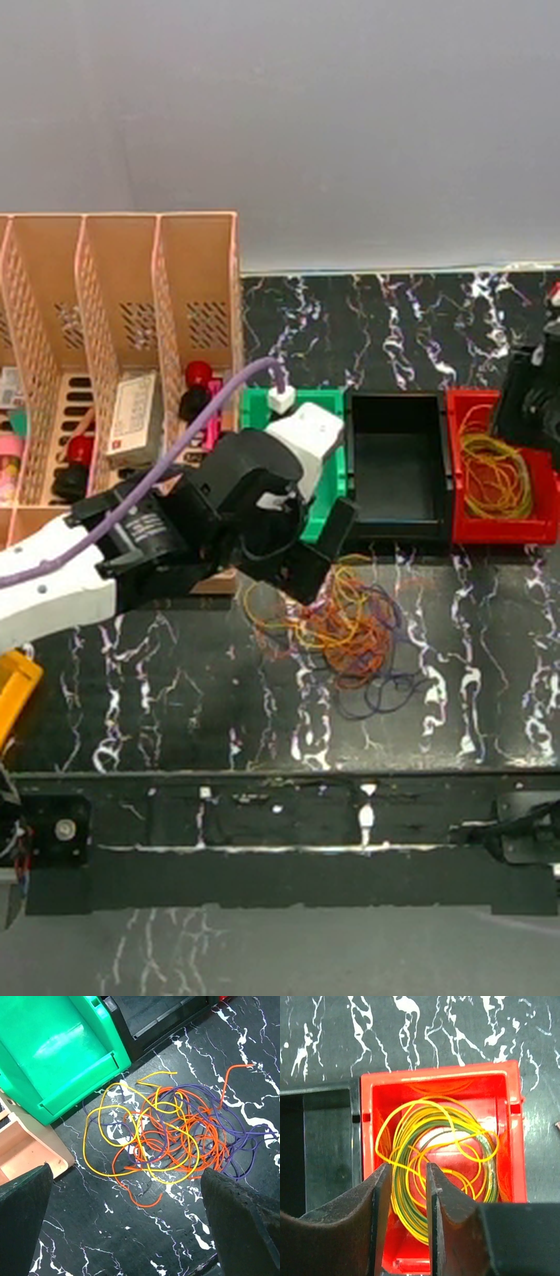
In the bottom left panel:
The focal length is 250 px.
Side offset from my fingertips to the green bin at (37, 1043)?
Probably 108 mm to the left.
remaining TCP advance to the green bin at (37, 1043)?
202 mm in the pointing direction.
